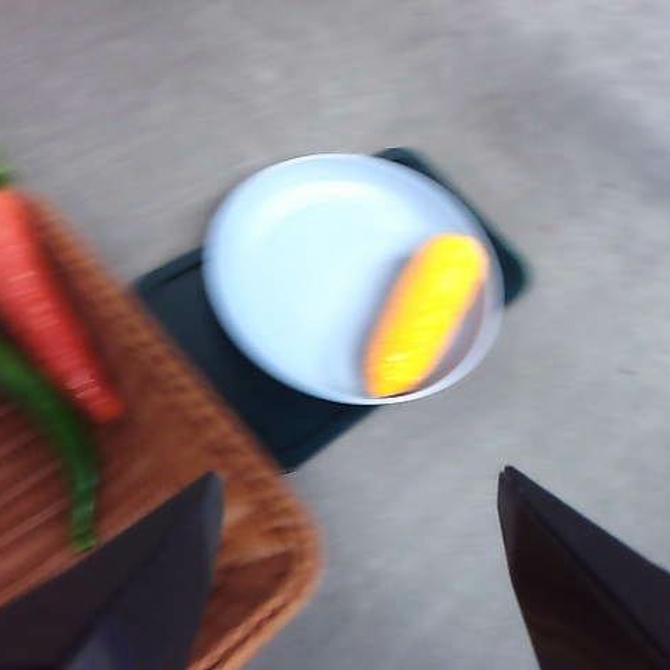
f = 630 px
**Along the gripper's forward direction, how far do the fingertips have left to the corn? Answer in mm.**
295

